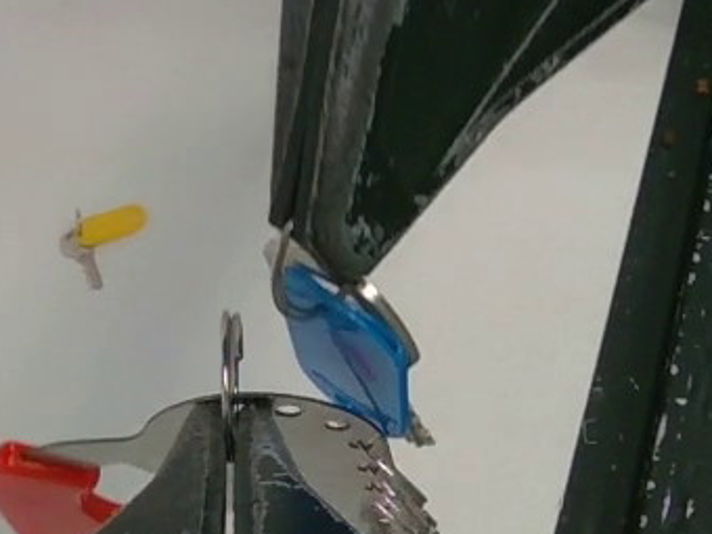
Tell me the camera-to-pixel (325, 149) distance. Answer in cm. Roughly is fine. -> about 10 centimeters
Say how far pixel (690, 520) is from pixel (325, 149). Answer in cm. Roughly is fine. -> about 38 centimeters
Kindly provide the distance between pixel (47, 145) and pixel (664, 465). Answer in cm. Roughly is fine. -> about 45 centimeters
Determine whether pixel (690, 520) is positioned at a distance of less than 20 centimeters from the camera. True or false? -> false
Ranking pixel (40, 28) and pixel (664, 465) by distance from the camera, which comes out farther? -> pixel (40, 28)
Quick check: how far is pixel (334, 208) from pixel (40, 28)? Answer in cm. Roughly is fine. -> about 66 centimeters
